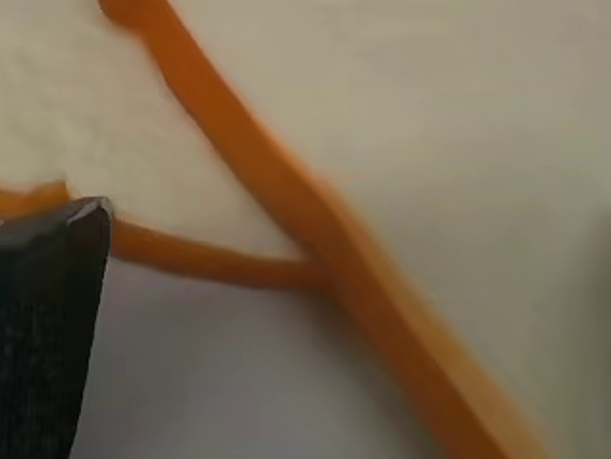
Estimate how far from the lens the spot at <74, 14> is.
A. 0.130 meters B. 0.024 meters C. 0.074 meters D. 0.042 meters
A. 0.130 meters
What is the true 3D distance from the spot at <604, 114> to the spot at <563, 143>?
0.014 meters
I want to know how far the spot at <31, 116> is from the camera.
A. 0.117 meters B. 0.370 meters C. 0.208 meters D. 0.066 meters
A. 0.117 meters
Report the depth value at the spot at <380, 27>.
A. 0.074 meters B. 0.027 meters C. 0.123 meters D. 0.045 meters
C. 0.123 meters
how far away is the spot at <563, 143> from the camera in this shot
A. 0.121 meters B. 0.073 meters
A. 0.121 meters
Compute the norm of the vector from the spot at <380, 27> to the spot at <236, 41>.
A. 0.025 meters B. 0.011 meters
A. 0.025 meters
